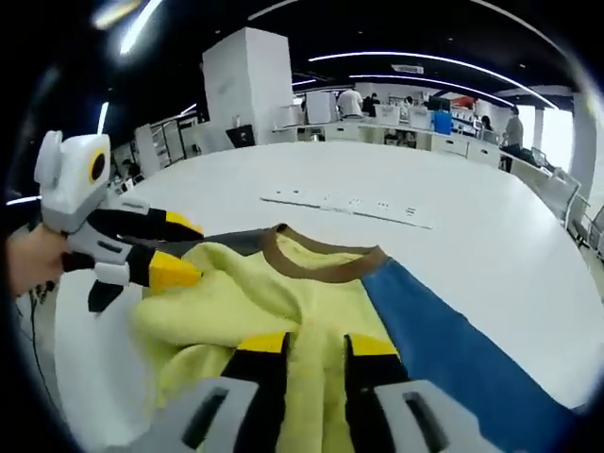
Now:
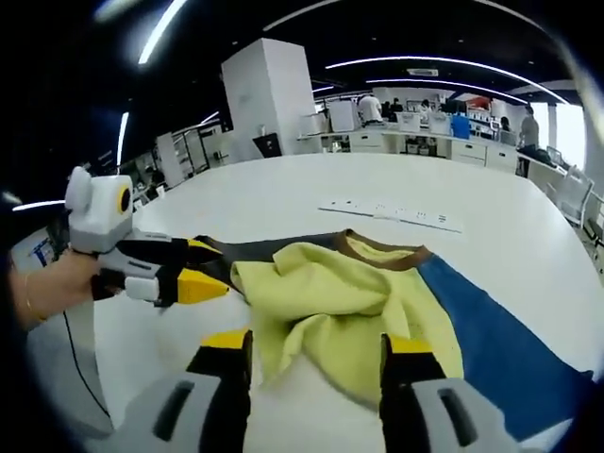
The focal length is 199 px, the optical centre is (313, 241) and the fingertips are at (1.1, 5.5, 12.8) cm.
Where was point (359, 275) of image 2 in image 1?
[263, 291]
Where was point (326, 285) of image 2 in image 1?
[219, 303]
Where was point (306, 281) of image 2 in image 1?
[201, 296]
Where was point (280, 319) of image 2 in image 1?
[167, 342]
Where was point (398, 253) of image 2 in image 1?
[340, 257]
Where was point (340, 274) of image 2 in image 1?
[244, 288]
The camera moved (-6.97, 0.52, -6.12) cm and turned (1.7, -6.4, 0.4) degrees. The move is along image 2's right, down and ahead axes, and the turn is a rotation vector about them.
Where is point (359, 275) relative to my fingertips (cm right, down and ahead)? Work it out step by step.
Match in image 1: (263, 291)
Lens distortion: small
With the camera's turn undone = (263, 291) rotated by (-1.7, 6.4, -0.4) degrees = (286, 296)
Disparity in x = 286 - 359 = -73 px
Pixels from centre = 286 - 313 = -27 px
Depth = (focal length * move right - pixels from centre * move ahead) / disparity = (199 * (-6.97) - (-27) * (-6.12)) / (-73) = (-1387.03 - 165.24) / (-73) = -1552.27 / (-73) = 21.3 cm
Right of the camera ≈ 5.1 cm
Down from the camera ≈ 3.7 cm
Offset = (right, down, depth) - fingertips = (5.1, 3.7, 21.3) - (1.1, 5.5, 12.8) = (4.0, -1.8, 8.5) cm
Would closing now pinch that exact spot? no
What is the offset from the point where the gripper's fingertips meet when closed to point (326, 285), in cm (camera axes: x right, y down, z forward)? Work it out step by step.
Match in image 1: (219, 303)
Lens distortion: too large to triangulate
Depth by eye ≈ 20.5 cm
Right of the camera = (x - centre x) * depth / focal length = (326 - 313) * 20.5 / 199 = 1.3 cm
Down from the camera = (y - centre y) * depth / focal length = (285 - 241) * 20.5 / 199 = 4.5 cm
Offset = (right, down, depth) - fingertips = (1.3, 4.5, 20.5) - (1.1, 5.5, 12.8) = (0.2, -1.0, 7.7) cm
Would closing now pinch that exact spot? no
